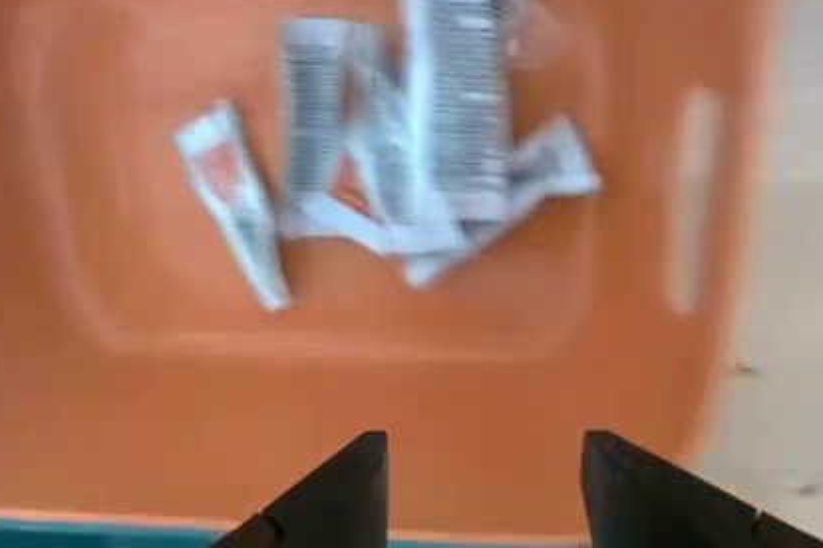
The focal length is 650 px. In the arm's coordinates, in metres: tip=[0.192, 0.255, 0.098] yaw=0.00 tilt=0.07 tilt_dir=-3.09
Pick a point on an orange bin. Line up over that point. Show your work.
Orange bin: at (80, 413)
Going straight down, the gripper lands at: (479, 290)
Offset right in the picture ≈ -0.121 m
Offset up in the picture ≈ -0.033 m
Picture right, in the arm's axes = (cos(yaw), sin(yaw)) = (cos(0.00), sin(0.00)) = (1.000, 0.000)
Picture up, in the arm's axes = (-sin(yaw), cos(yaw)) = (0.000, 1.000)
Move = offset right × picture right + offset up × picture up = -0.121 × (1.000, 0.000) + (-0.033) × (0.000, 1.000) = (-0.121, -0.033) m
Goal = tip + move = (0.192, 0.255) + (-0.121, -0.033) = (0.071, 0.222) m
Length of the move = √((-0.121)² + (-0.033)²) = 0.125 m
Lined up before the move (within 0.02 m)? 0.125 ≥ 0.02, so no
